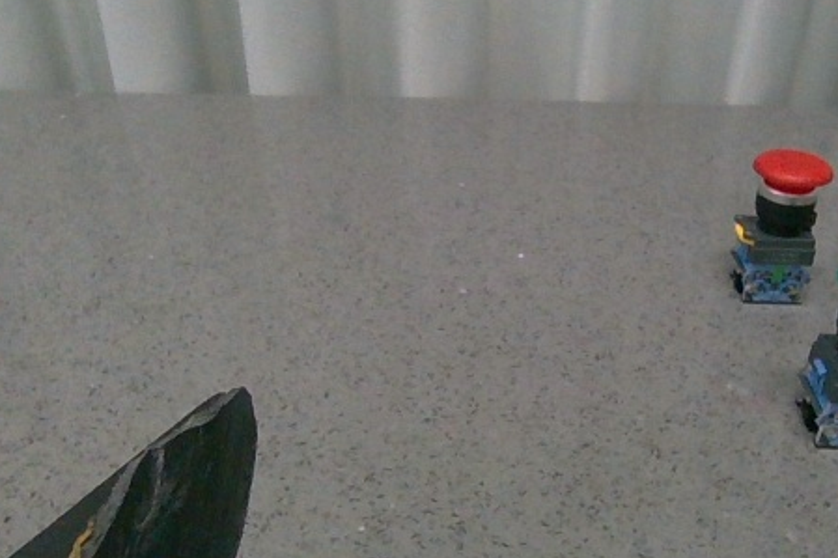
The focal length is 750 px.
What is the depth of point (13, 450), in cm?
29.5
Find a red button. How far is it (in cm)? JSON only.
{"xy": [794, 172], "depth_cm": 36.0}
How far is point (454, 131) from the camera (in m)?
0.615
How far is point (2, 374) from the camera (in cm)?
33.6
